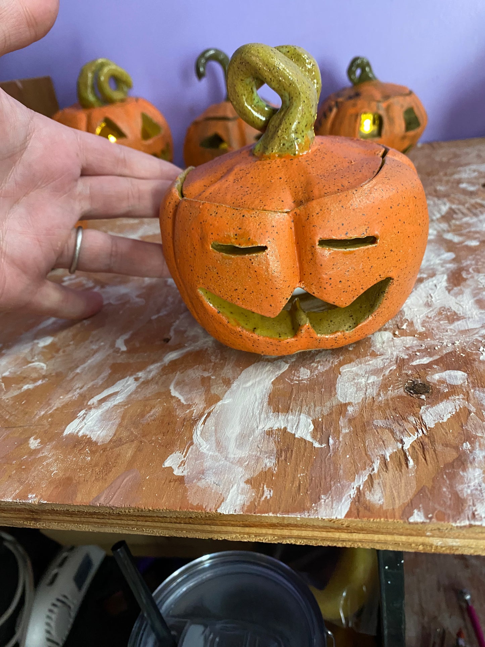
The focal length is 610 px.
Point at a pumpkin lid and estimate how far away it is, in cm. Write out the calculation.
Location: (285, 176)
Endpoints: (182, 189), (380, 160)
Size in the image = √((380 - 182)² + (189 - 160)²) = 200 px
Physical size ≈ 7.9 cm
Distance = focal length × physical size / size in the image = 610 × 7.9 / 200 = 24.1 cm
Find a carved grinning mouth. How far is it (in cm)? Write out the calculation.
Location: (302, 314)
Endpoints: (219, 312), (378, 307)
Size in the image = √((378 - 219)² + (312 - 307)²) = 159 px
Physical size ≈ 6.8 cm
Distance = focal length × physical size / size in the image = 610 × 6.8 / 159 = 26.1 cm
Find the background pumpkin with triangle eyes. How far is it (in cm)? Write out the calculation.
Location: (117, 111)
Endpoints: (78, 83), (173, 151)
Size in the image = √((173 - 78)² + (151 - 83)²) = 117 px
Physical size ≈ 8.9 cm
Distance = focal length × physical size / size in the image = 610 × 8.9 / 117 = 46.4 cm
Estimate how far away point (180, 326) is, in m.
0.31
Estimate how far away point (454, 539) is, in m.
0.19
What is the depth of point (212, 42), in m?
0.49
